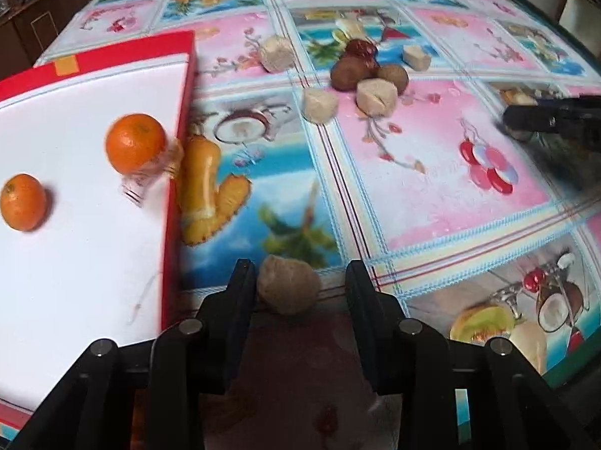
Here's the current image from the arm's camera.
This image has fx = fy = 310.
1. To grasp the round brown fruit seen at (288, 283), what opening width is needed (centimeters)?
My estimate is 2.5cm.
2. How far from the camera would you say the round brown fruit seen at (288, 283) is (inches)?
Its depth is about 4.5in.
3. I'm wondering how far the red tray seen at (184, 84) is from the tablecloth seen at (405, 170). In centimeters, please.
Around 13.9cm, point to point.
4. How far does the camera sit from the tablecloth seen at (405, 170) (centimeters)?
The tablecloth seen at (405, 170) sits about 16.7cm away.
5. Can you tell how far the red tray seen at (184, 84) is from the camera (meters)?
The red tray seen at (184, 84) sits about 0.171m away.
